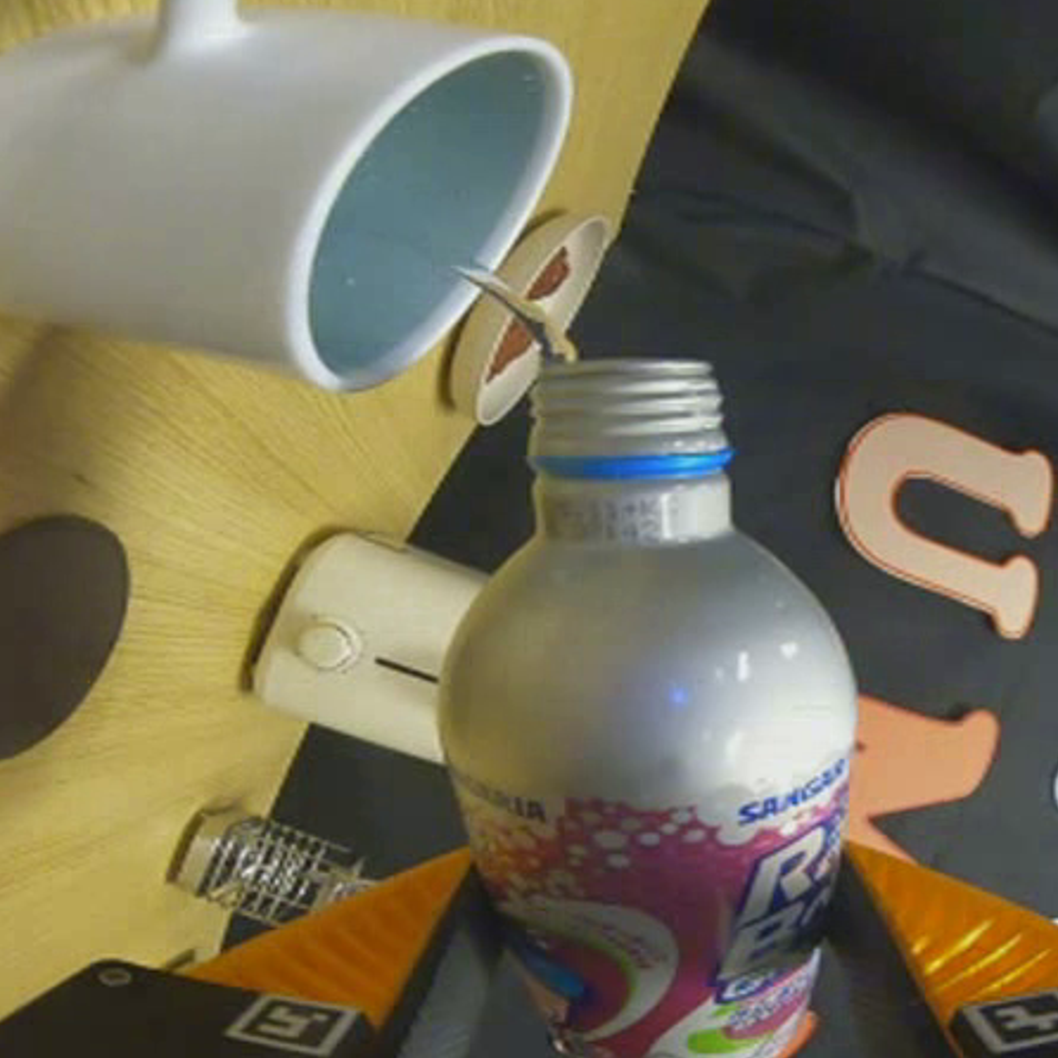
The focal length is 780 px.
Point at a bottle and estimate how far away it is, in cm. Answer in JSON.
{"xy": [648, 672], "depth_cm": 9.7}
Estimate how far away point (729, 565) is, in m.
0.11
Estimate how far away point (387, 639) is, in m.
0.42
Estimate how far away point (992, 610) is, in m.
0.83
